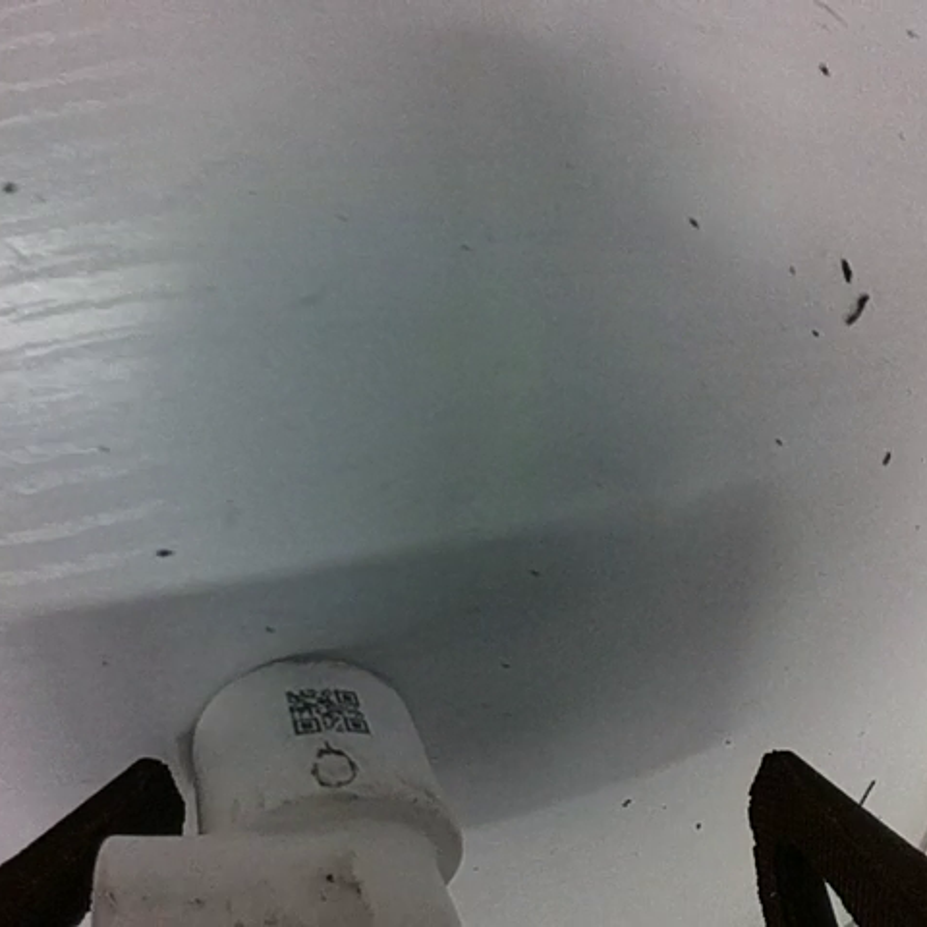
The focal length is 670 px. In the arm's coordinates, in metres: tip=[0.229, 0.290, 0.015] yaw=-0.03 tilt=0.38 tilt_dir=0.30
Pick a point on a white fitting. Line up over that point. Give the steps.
White fitting: at (329, 825)
Spot straight below the gripper: (439, 721)
Error right in the picture ≈ -0.024 m
Error up in the picture ≈ 0.013 m (measured parallel to the ground, though from here the point appears below the landing spot)
Picture right, in the arm's axes = (cos(yaw), sin(yaw)) = (cos(-0.03), sin(-0.03)) = (1.000, -0.030)
Picture up, in the arm's axes = (-sin(yaw), cos(yaw)) = (0.030, 1.000)
Move = error right × picture right + error up × picture up = -0.024 × (1.000, -0.030) + 0.013 × (0.030, 1.000) = (-0.024, 0.014) m
New position = tip + move = (0.229, 0.290) + (-0.024, 0.014) = (0.205, 0.304) m
Distance to move = √((-0.024)² + 0.014²) = 0.028 m
Lined up to begin with (within 0.02 m)? 0.028 ≥ 0.02, so no
